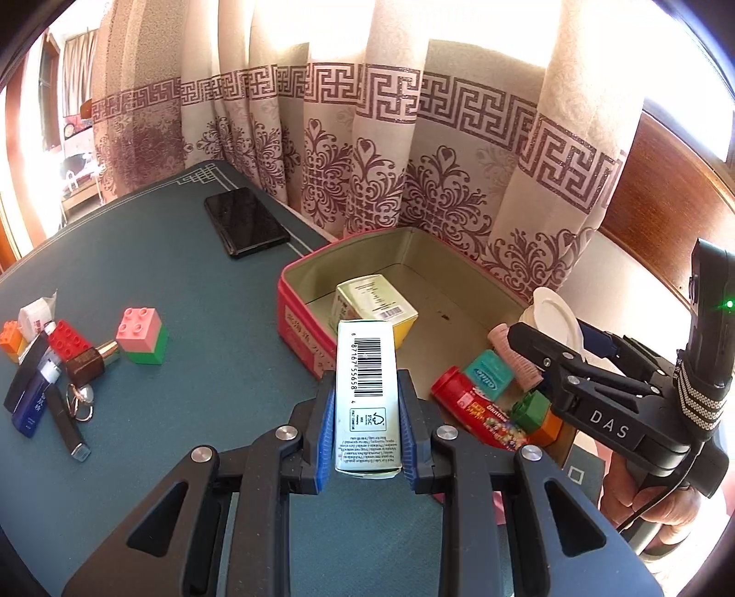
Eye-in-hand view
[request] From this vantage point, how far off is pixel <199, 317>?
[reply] 9.3 inches
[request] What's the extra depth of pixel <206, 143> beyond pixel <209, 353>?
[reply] 8.9 inches
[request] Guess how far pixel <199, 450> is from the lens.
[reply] 2.5 inches
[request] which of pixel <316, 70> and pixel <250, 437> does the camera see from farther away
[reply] pixel <316, 70>
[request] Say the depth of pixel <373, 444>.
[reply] 3.6 inches
